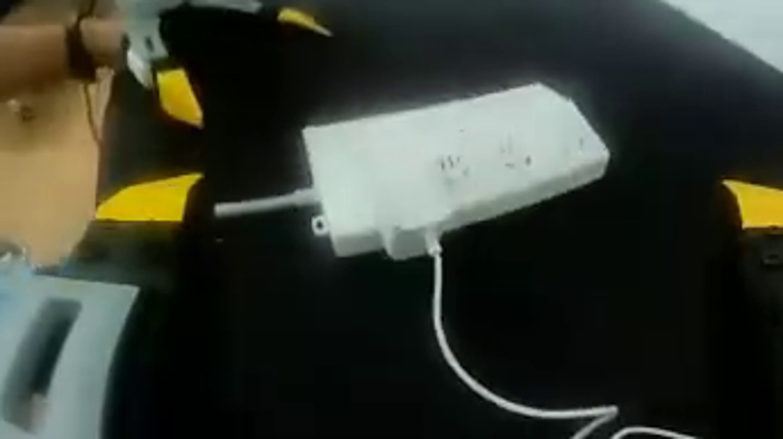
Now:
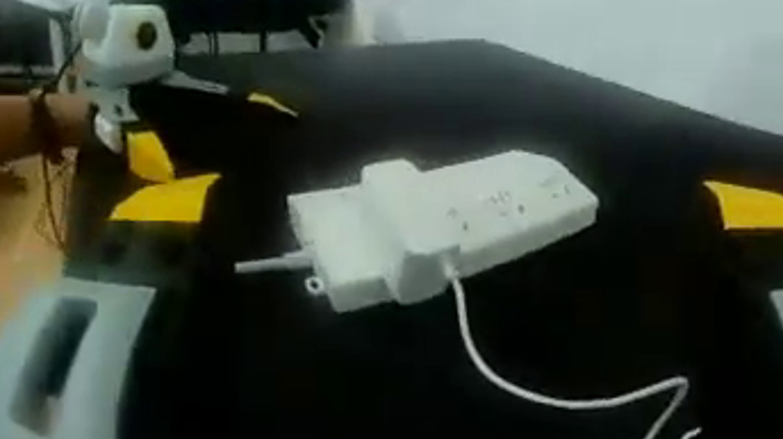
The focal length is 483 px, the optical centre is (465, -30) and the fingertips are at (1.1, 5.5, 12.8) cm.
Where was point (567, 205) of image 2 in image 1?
[577, 159]
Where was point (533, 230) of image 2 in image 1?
[537, 185]
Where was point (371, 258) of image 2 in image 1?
[368, 206]
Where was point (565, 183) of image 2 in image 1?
[579, 133]
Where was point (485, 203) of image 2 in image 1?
[492, 151]
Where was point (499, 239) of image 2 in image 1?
[499, 195]
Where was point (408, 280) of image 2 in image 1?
[398, 243]
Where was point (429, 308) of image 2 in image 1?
[421, 265]
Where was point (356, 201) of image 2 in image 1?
[359, 145]
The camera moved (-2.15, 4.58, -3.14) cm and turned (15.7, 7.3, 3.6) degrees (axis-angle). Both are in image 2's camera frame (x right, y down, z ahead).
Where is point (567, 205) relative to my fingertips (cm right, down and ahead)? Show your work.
Same point in image 1: (577, 159)
Lens distortion: too large to triangulate
Estimated depth ≈ 30.7 cm
Right of the camera ≈ 7.3 cm
Down from the camera ≈ 16.7 cm
From the fingertips = (right, down, depth) - fingertips = (7.3, 16.7, 30.7) - (1.1, 5.5, 12.8) = (6.2, 11.2, 17.9) cm
Between the fingers? no
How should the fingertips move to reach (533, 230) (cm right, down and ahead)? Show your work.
Same point in image 1: (537, 185)
Lens distortion: too large to triangulate
Estimated depth ≈ 28.2 cm
Right of the camera ≈ 4.5 cm
Down from the camera ≈ 17.2 cm
From the fingertips = (right, down, depth) - fingertips = (4.5, 17.2, 28.2) - (1.1, 5.5, 12.8) = (3.4, 11.7, 15.4) cm
Between the fingers? no
